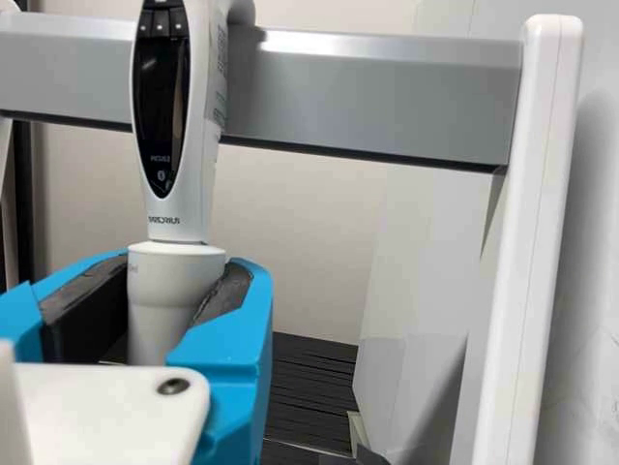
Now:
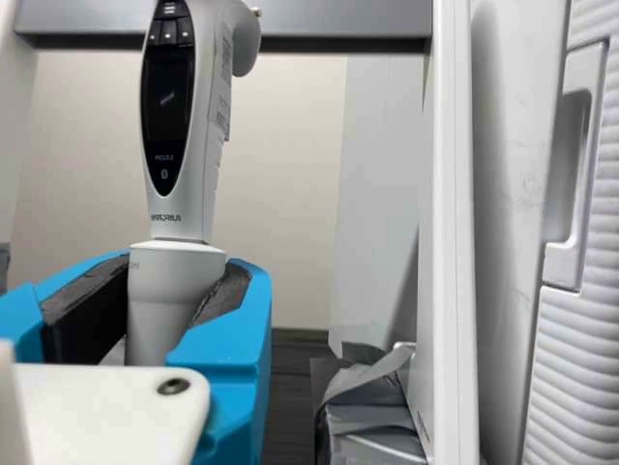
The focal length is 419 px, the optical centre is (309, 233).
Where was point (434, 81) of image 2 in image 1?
[502, 242]
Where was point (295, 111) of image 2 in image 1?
hidden
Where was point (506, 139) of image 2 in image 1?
[599, 323]
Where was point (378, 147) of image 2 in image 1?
[427, 205]
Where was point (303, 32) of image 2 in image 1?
[323, 144]
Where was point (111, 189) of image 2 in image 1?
hidden
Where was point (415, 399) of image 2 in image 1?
out of view
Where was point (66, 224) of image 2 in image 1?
[108, 198]
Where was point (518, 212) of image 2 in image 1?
[600, 438]
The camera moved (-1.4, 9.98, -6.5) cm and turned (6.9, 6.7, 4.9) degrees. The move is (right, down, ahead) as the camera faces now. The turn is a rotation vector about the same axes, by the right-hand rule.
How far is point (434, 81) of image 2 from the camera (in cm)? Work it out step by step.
In image 1: (502, 242)
Lens distortion: small
Corrected for the turn = (502, 242) rotated by (-6.9, -6.7, -4.9) degrees = (449, 277)
Shift in y = 277 - 81 = 196 px
Pixels from centre = 277 - 233 = 44 px
Depth = (focal length × move down - pixels from centre × move ahead) / shift = (419 × 9.98 - 44 × (-6.5)) / 196 = (4181.62 - (-286)) / 196 = 4467.62 / 196 = 22.8 cm
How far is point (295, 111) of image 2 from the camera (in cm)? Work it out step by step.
In image 1: hidden, so can't triangulate
Depth ≈ 92.7 cm
